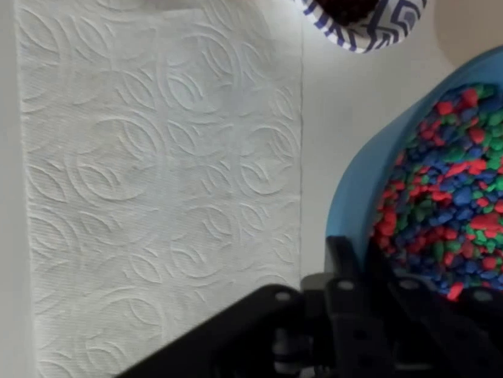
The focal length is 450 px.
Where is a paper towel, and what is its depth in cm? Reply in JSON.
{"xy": [161, 79], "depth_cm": 26.4}
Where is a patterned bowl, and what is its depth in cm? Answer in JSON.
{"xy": [382, 29], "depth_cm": 32.8}
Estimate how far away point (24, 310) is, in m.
0.237
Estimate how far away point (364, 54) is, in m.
0.358
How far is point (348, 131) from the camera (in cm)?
35.6
